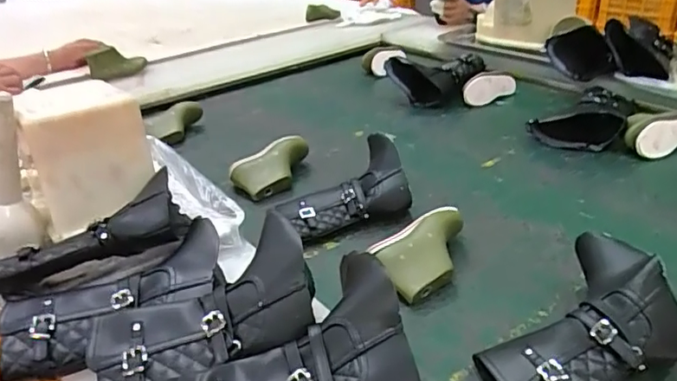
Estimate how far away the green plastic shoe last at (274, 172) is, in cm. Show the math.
Opposite edges: (233, 186), (308, 145)
Physical size: about 14.3 cm
Apparent size = sqrt((308 - 233)^2 + (186 - 145)^2) = 85 px
Focal length: about 540 px
Distance from the camera = focal length * physical size / apparent size = 540 * 14.3 / 85 = 90.8 cm
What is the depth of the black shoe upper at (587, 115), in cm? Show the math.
Opposite edges: (548, 146), (632, 100)
Physical size: about 18.4 cm
Apparent size = sqrt((632 - 548)^2 + (146 - 100)^2) = 96 px
Distance from the camera = focal length * physical size / apparent size = 540 * 18.4 / 96 = 103.5 cm
